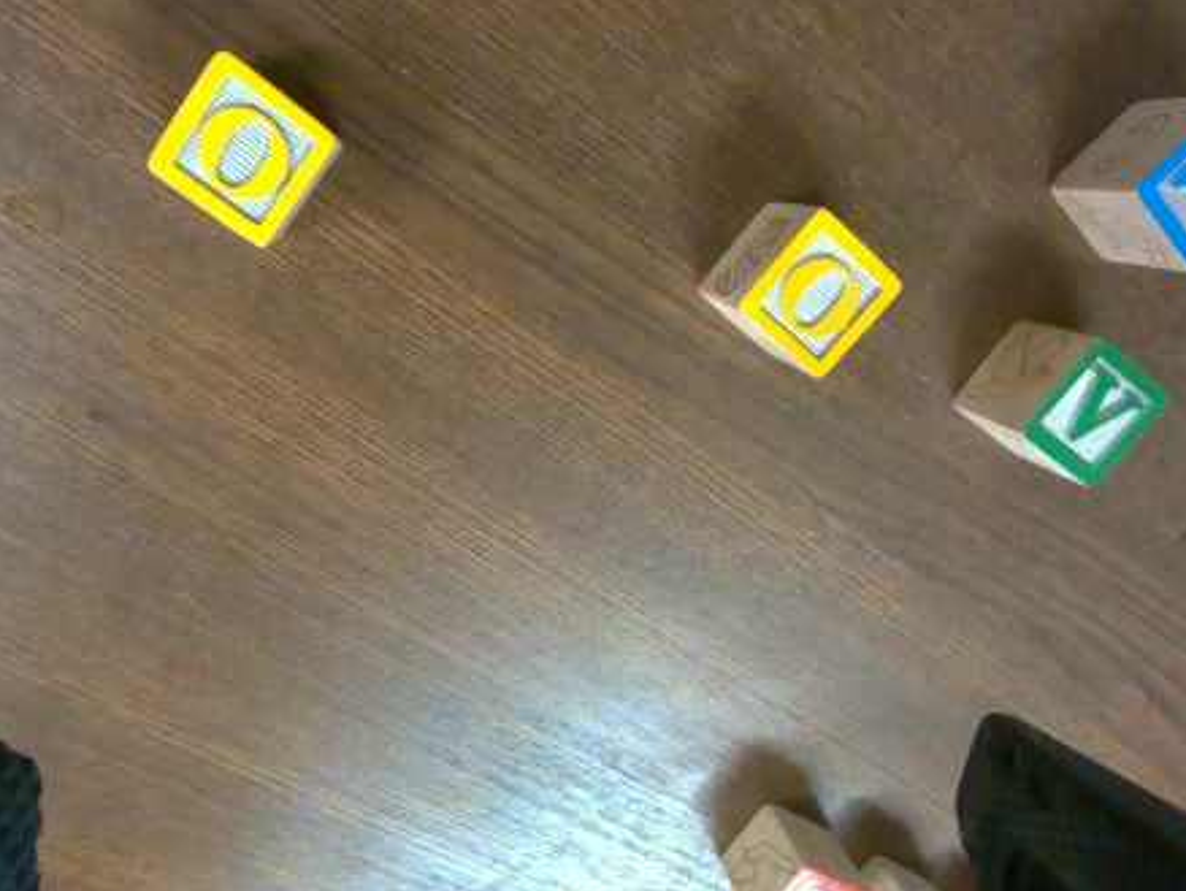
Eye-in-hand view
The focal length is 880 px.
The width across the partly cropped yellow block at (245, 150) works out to 1.2 in.
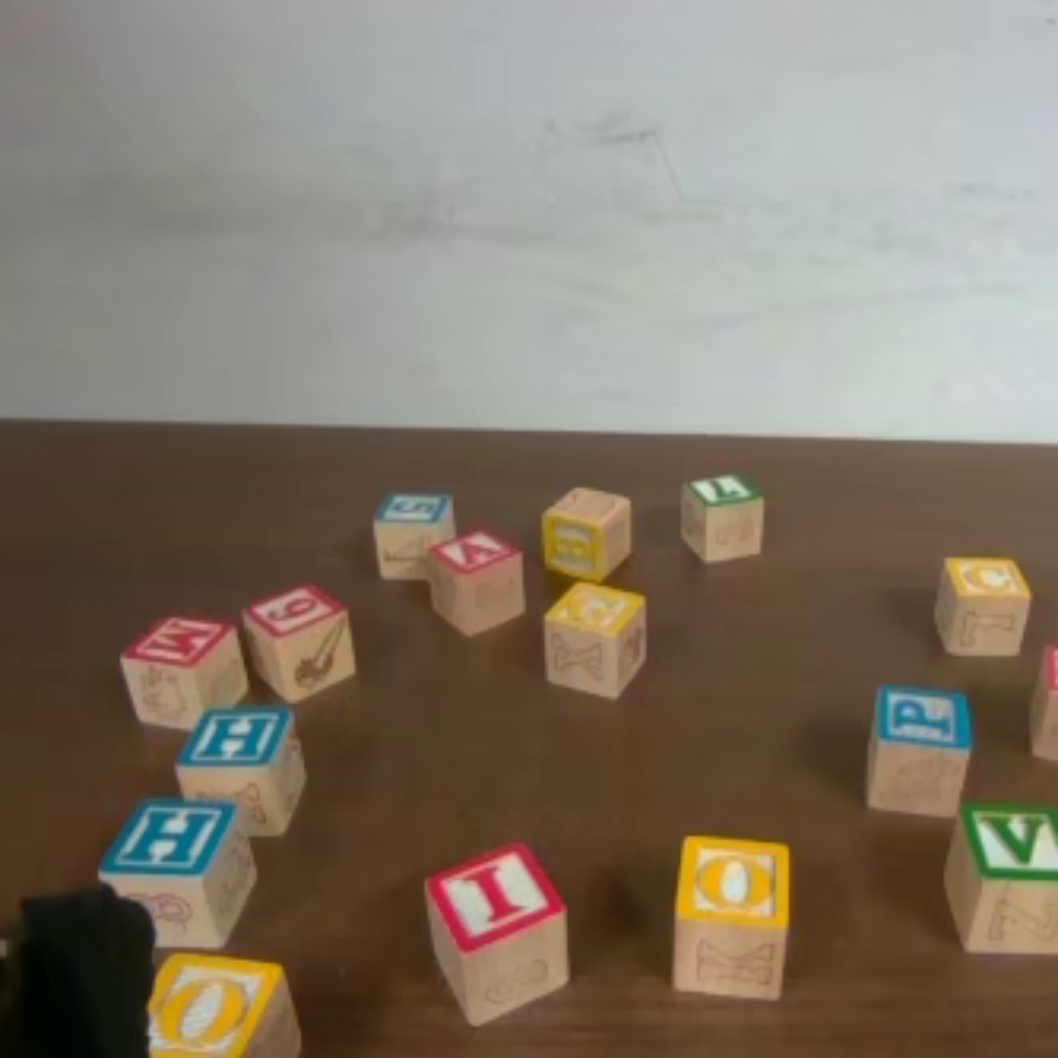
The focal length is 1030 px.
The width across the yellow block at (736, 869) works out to 1.2 in.
